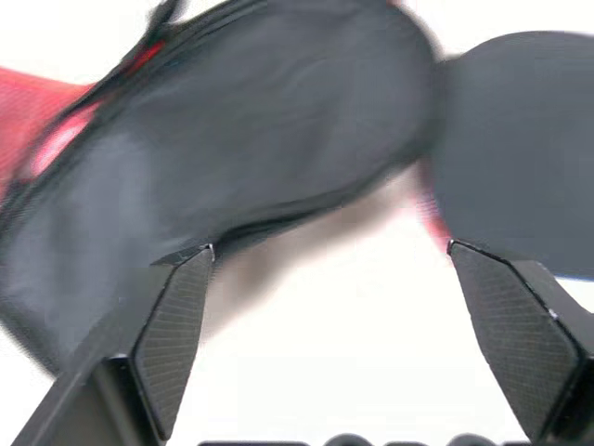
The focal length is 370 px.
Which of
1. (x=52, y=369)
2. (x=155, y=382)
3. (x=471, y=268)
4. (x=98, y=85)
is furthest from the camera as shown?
(x=98, y=85)

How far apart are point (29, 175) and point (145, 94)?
7.7cm

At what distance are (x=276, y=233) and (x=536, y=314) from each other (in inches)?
4.99

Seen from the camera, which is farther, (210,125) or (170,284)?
(210,125)

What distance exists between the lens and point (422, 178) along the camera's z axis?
189 mm

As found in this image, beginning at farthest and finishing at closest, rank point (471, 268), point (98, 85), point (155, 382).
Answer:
point (98, 85) → point (471, 268) → point (155, 382)

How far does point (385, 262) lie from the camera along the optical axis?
175 millimetres

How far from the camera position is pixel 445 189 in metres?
0.187

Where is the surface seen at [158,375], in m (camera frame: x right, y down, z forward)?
(-0.024, 0.028, 0.066)

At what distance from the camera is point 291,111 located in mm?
206

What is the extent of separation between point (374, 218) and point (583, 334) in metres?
0.125

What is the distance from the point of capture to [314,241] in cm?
18.1

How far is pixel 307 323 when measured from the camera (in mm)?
168

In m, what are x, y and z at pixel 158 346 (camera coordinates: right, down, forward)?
(-0.024, 0.023, 0.066)

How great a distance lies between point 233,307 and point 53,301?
0.289 ft

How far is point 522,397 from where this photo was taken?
0.073 metres

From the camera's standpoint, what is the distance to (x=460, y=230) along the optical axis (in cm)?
17.9

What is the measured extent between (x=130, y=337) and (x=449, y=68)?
224mm

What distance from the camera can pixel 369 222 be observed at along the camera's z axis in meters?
0.183

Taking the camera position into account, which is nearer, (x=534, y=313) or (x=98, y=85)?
(x=534, y=313)

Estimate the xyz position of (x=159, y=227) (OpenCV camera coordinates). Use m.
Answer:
(-0.067, 0.002, 0.185)

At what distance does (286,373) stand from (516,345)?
0.349 ft
